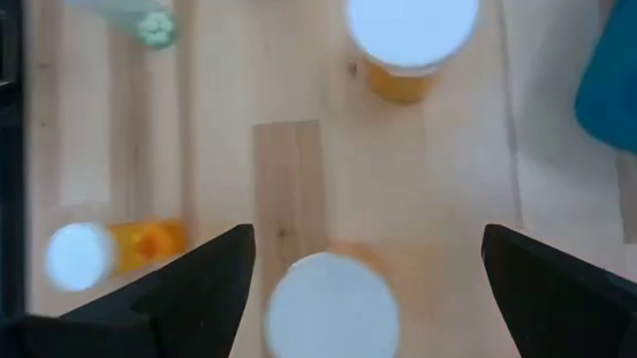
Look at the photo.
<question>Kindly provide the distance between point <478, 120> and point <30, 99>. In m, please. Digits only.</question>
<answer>0.257</answer>
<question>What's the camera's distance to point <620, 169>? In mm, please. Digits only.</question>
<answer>169</answer>
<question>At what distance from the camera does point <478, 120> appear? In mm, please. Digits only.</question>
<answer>181</answer>
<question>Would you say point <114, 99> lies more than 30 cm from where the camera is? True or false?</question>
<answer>False</answer>
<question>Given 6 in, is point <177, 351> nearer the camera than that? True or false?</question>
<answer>True</answer>
